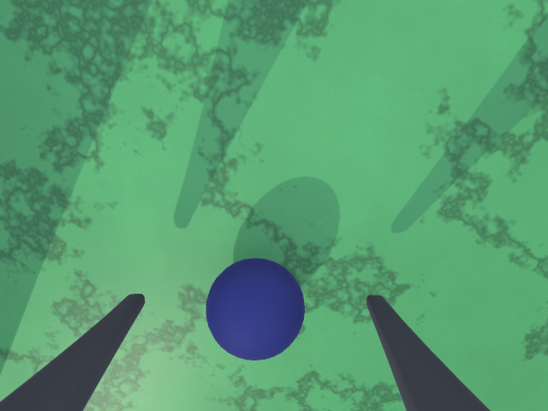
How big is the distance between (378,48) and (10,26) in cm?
14.8

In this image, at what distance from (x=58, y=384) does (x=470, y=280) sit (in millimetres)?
173

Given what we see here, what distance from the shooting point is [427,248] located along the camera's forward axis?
174mm

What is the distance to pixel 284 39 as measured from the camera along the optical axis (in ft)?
0.485

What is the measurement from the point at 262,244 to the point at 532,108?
0.129 meters

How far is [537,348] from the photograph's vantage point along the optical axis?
18.9 centimetres

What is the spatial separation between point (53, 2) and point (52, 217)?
9.2 centimetres

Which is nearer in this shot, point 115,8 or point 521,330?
point 115,8

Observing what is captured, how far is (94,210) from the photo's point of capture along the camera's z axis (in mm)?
172

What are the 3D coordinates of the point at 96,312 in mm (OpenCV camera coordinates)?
(-91, 55, 190)

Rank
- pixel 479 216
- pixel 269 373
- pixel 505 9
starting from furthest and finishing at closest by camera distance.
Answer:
pixel 269 373 → pixel 479 216 → pixel 505 9

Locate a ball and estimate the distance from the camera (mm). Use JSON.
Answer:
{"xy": [255, 309], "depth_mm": 141}

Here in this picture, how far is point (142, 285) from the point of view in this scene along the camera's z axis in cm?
18.4

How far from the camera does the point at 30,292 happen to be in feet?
0.614

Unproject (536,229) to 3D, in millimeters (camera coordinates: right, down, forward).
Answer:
(120, 11, 169)

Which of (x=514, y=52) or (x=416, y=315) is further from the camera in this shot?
(x=416, y=315)

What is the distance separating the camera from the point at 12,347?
19.8cm

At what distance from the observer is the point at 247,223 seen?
172 millimetres
